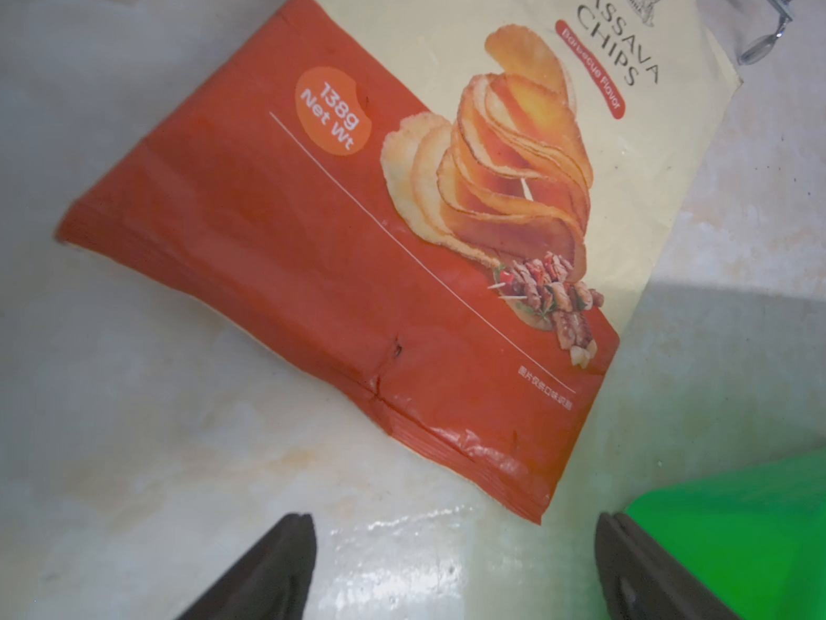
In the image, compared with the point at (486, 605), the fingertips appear higher.
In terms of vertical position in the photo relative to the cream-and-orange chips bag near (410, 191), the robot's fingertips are further down.
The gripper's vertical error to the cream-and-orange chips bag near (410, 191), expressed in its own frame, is 6.9 cm up.
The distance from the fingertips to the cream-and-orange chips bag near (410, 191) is 10.2 cm.
